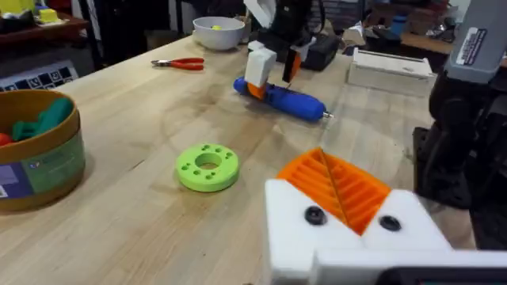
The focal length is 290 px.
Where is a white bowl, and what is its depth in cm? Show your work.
Position in the image: (220, 39)
Opposite edges: (194, 33), (242, 33)
Size in pixels = 242 − 194 = 48 px
True size ≈ 13.9 cm
Depth = focal length × true size ÷ size in pixels = 290 × 13.9 ÷ 48 = 84.0 cm
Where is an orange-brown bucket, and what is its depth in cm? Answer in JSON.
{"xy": [43, 159], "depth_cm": 31.5}
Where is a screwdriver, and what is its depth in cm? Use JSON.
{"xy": [289, 101], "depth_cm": 55.3}
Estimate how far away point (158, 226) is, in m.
0.338
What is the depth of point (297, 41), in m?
0.503
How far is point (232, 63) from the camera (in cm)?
79.0
